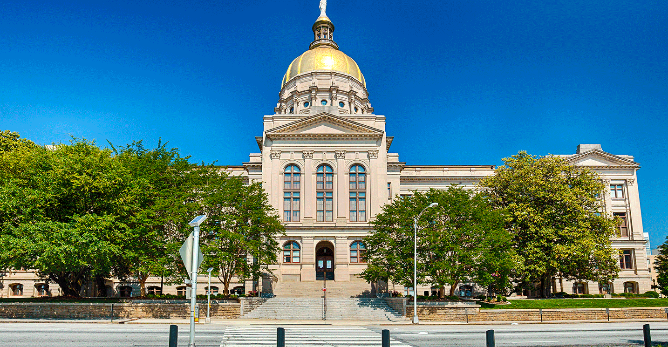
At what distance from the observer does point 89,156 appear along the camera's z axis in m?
33.1

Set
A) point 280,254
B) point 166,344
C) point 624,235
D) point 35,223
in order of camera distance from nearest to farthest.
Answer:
point 166,344 < point 35,223 < point 280,254 < point 624,235

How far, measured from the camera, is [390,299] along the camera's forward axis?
41.0 m

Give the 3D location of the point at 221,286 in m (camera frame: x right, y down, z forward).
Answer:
(-13.04, 13.11, 56.12)

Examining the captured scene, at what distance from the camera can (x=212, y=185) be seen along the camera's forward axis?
134ft

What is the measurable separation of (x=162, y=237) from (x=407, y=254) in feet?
62.4

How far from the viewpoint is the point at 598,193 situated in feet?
160

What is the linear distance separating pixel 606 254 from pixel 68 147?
45375 mm

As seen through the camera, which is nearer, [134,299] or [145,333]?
[145,333]

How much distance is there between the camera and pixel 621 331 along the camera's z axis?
25904mm

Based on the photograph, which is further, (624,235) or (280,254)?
(624,235)

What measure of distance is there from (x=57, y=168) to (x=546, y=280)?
42.6m

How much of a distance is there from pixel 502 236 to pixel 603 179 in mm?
37167

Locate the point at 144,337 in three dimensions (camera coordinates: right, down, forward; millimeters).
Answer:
(-7987, 6933, 20406)

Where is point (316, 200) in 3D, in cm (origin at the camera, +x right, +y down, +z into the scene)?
(-199, 310, 5672)

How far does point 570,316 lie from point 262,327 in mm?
22501

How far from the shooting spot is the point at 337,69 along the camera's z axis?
7797cm

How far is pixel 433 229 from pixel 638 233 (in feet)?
139

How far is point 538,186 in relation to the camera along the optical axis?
1763 inches

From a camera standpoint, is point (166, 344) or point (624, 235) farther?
point (624, 235)

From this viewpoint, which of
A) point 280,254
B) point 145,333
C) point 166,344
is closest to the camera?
point 166,344

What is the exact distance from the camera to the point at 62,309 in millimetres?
31182

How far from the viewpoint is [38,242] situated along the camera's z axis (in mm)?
28513
